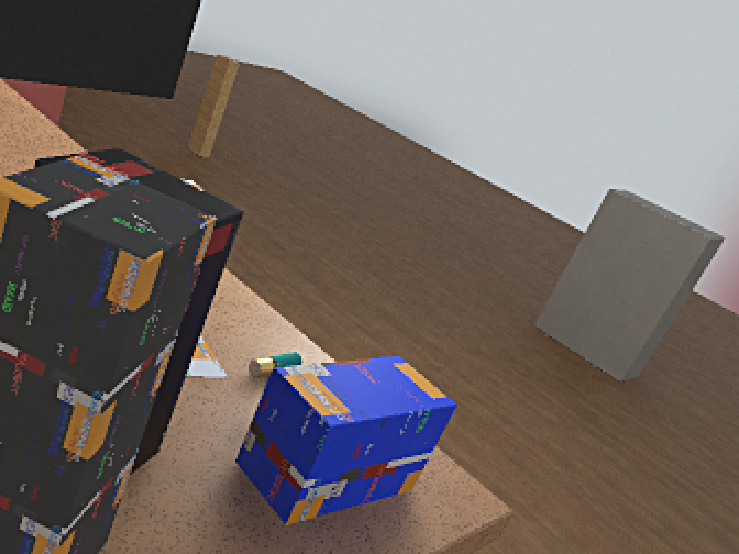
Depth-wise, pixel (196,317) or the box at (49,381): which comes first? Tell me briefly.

Looks like the box at (49,381).

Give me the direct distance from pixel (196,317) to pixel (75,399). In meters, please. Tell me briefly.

My estimate is 0.144 m.

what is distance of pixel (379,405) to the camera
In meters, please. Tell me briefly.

It's about 0.481 m away.

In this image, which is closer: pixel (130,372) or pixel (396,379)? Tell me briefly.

That's pixel (130,372).

